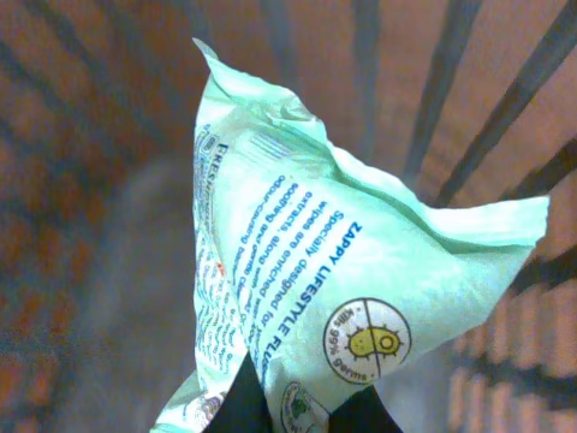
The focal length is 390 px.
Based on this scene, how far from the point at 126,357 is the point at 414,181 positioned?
235 mm

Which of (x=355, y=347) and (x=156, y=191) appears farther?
(x=156, y=191)

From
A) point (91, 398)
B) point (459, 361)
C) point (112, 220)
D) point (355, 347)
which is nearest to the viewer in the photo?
point (355, 347)

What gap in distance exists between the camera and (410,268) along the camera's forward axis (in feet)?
0.204

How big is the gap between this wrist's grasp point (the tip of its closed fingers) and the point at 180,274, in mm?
203

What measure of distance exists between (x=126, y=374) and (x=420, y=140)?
26.2 centimetres

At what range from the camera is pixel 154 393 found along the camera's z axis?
263mm

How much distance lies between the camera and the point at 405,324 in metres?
0.061

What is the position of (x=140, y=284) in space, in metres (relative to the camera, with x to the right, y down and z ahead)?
(-0.107, 0.049, 0.287)

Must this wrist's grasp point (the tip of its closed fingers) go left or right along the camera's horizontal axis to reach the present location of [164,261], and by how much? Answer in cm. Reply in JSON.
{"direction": "left", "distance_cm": 9.4}

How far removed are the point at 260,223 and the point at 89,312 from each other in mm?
252

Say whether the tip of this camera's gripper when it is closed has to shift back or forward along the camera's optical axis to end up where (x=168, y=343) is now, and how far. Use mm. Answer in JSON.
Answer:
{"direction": "forward", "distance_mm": 176}

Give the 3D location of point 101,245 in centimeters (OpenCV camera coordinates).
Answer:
(-13.7, 2.2, 29.1)

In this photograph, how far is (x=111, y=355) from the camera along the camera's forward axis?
274 mm

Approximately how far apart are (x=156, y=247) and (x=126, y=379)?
9.2 centimetres

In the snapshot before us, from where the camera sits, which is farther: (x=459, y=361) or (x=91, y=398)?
(x=91, y=398)

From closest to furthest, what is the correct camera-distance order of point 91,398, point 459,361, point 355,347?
point 355,347
point 459,361
point 91,398

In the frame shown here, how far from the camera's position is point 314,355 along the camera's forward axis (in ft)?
0.212

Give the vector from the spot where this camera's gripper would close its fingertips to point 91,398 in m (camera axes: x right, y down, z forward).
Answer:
(-0.134, 0.087, 0.169)

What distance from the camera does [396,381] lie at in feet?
0.793

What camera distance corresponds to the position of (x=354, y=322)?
6.3 centimetres

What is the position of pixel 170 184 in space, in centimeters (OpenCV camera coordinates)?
(-9.0, -2.4, 30.3)

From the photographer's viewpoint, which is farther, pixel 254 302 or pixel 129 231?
pixel 129 231

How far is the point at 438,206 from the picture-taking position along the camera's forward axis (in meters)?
0.265

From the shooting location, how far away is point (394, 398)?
23.9 centimetres

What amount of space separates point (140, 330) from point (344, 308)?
25.1cm

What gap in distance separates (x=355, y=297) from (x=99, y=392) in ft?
0.876
